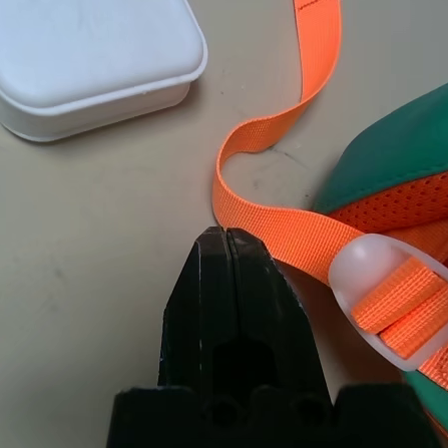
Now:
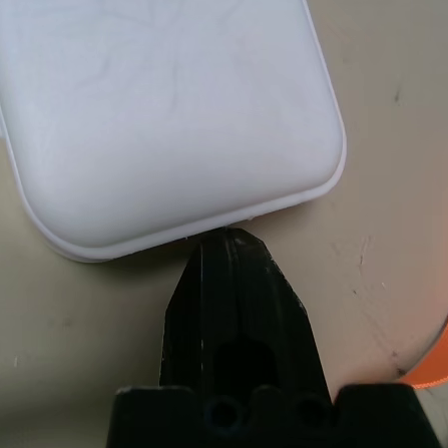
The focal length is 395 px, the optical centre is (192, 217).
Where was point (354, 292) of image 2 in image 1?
[223, 90]
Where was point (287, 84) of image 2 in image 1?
out of view
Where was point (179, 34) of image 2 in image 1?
out of view
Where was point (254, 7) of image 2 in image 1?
out of view
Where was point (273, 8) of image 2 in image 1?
out of view
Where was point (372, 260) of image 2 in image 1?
[232, 70]
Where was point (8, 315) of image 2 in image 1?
out of view
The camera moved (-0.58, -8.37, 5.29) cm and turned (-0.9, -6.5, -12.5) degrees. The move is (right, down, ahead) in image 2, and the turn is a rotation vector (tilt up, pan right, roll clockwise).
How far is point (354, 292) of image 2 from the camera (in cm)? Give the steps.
Same point in image 1: (223, 90)
Lens distortion: small
Without the rotation = (223, 90) rotated by (0.9, 6.5, 12.5) degrees = (297, 96)
Disparity in y = 96 - 292 = -196 px
Pixels from centre = 96 - 217 = -121 px
Depth = (focal length * move down - pixels from centre * move ahead) / disparity = (395 * (-8.37) - (-121) * 5.29) / (-196) = (-3306.15 - (-640.09)) / (-196) = -2666.06 / (-196) = 13.6 cm
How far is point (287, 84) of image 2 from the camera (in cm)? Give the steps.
Same point in image 1: out of view, so can't triangulate
Estimated depth: about 10.4 cm
